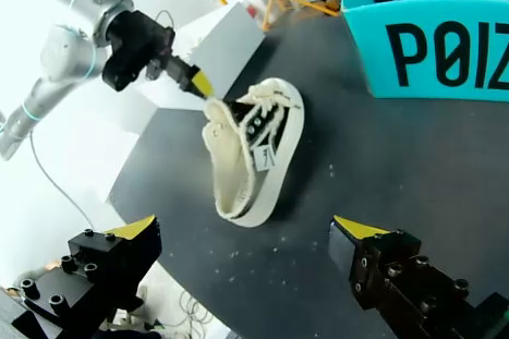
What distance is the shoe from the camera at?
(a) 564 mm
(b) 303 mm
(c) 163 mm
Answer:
b
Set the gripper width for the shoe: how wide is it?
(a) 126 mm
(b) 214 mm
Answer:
a
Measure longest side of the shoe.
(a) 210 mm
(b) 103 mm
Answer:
a
